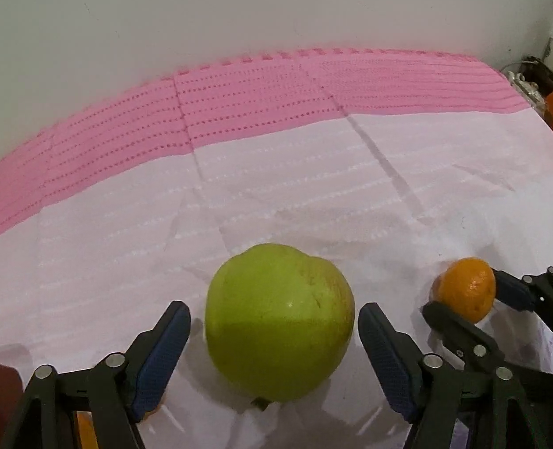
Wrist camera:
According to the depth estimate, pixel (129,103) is 10 inches from the camera.
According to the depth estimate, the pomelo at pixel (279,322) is 3 inches from the camera.
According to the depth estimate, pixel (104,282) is 6 inches from the camera.
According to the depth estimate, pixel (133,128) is 9 inches from the camera.
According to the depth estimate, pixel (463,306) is 5 inches from the camera.
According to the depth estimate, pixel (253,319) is 3 inches from the camera.
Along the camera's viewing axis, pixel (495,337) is 5 inches out.
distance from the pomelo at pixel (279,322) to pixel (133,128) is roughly 9 inches
